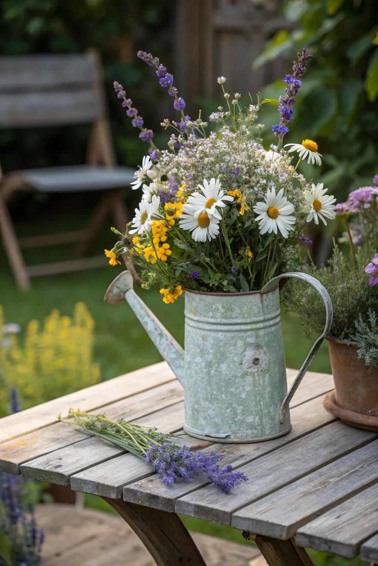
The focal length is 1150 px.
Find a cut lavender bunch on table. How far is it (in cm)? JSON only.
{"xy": [159, 451], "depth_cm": 158.7}
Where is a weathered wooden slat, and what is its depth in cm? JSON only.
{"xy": [168, 497], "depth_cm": 151.0}
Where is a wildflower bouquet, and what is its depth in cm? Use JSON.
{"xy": [220, 194], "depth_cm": 155.8}
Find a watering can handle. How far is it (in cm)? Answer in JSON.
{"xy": [316, 343], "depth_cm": 159.0}
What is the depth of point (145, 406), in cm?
186.5
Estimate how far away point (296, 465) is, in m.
1.597
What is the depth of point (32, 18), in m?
5.233
